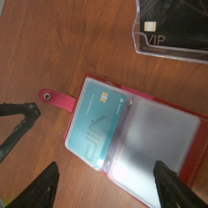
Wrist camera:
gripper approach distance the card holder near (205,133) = 18 mm.
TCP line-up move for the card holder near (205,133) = Right: 90 mm / up: 18 mm.
